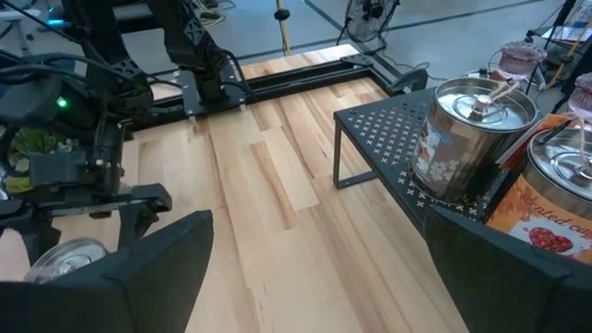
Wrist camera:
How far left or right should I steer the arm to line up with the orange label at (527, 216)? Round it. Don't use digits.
right by fifteen centimetres
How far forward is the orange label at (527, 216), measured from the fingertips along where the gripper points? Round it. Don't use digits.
eight centimetres
